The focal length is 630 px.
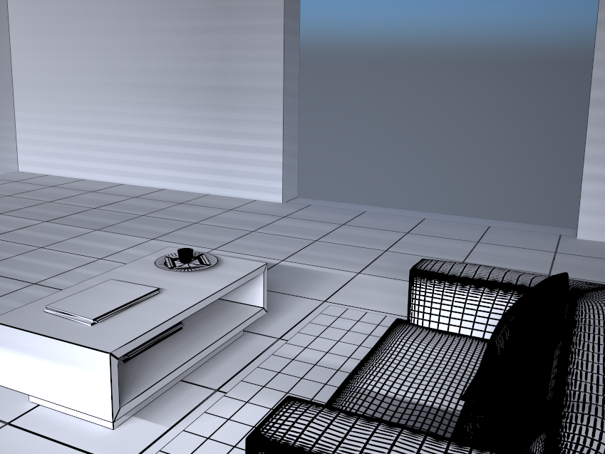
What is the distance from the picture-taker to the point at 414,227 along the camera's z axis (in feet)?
18.7

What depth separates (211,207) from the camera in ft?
20.8

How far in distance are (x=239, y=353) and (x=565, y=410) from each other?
183 cm

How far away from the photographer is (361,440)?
1.57 m

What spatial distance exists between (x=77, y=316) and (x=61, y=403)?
13.2 inches

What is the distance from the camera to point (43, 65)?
7618 millimetres

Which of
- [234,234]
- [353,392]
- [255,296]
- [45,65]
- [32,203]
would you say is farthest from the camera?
[45,65]

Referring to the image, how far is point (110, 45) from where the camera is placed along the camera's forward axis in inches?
280

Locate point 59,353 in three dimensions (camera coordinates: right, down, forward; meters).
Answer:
(-0.94, 0.49, 2.47)

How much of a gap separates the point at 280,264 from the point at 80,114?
165 inches

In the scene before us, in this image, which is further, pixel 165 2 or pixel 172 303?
pixel 165 2

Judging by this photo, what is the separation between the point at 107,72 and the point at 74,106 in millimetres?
684

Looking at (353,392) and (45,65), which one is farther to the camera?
(45,65)

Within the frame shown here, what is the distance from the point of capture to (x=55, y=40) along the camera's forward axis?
24.4 ft

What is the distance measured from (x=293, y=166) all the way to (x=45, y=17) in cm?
364

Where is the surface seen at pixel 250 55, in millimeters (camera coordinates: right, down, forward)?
(-538, -1764, 6363)

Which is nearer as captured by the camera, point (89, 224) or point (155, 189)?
point (89, 224)

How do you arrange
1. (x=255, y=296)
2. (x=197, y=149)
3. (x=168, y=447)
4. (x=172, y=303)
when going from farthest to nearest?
1. (x=197, y=149)
2. (x=255, y=296)
3. (x=172, y=303)
4. (x=168, y=447)

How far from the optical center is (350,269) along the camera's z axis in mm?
4539

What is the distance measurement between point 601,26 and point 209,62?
3.77m

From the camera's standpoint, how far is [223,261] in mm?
3412

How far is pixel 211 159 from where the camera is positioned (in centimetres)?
686

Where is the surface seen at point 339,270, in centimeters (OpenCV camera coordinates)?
(26, 31, 451)
